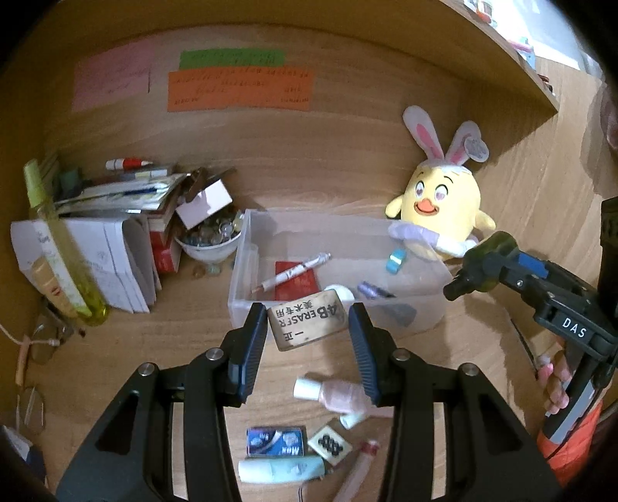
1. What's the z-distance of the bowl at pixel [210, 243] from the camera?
About 28.9cm.
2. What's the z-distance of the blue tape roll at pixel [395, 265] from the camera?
About 34.4cm.
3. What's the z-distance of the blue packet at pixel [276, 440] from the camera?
About 15.7cm.
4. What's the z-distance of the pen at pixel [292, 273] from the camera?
About 31.1cm.
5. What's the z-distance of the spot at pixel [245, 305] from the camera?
About 19.4cm.
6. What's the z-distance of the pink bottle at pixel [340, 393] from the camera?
About 19.1cm.
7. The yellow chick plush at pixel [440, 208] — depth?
The depth is 33.3cm.
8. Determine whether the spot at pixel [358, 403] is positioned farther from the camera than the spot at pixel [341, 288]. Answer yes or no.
No
